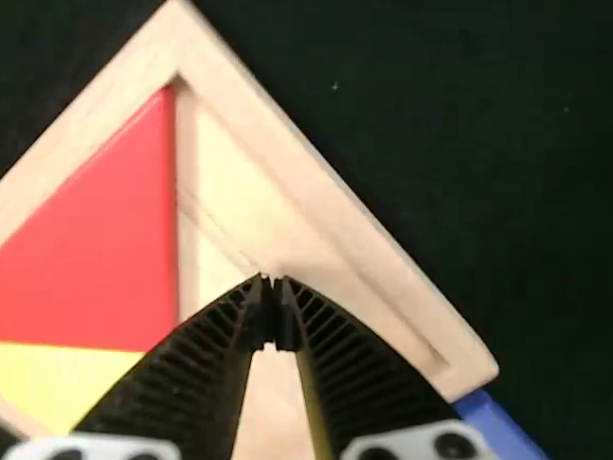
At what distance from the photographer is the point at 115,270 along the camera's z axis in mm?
132

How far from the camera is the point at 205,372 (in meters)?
0.094

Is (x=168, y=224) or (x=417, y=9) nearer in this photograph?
(x=417, y=9)

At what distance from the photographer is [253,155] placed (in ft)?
0.398

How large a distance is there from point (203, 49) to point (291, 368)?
0.307 feet

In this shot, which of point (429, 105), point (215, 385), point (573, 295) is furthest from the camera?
point (573, 295)

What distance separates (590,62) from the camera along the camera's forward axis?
111 mm

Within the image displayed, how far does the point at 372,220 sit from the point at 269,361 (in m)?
0.056

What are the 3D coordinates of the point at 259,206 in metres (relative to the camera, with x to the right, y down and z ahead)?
(-0.013, -0.006, 0.129)

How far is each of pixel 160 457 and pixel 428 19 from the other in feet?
0.329

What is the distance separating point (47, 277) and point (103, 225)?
0.023 metres

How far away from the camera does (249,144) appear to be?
0.389ft

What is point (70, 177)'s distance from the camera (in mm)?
122

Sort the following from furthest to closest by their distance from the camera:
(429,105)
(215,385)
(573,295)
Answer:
(573,295) > (429,105) > (215,385)

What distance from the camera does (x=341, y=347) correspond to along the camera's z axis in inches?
4.00

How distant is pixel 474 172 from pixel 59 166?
0.104 meters

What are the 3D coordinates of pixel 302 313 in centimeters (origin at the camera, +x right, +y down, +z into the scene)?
(-0.1, 2.0, 11.4)

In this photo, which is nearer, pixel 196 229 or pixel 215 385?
pixel 215 385

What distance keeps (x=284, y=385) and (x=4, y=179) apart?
0.319 feet

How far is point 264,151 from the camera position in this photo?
119 millimetres

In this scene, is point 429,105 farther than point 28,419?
No

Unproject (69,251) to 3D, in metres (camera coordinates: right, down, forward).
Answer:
(-0.064, 0.006, 0.130)

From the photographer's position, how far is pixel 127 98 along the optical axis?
0.114 m
